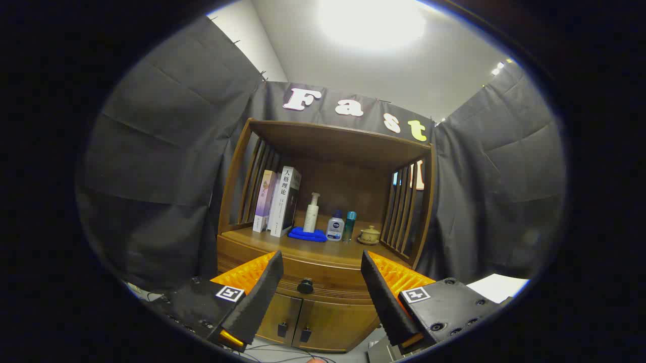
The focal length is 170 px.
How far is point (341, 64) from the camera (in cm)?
171.1
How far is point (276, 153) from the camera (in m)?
0.709
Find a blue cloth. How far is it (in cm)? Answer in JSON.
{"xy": [297, 233], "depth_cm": 54.5}
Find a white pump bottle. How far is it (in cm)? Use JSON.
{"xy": [313, 208], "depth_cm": 62.2}
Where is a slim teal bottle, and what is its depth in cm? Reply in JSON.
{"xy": [351, 218], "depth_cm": 62.0}
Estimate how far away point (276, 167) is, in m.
0.724
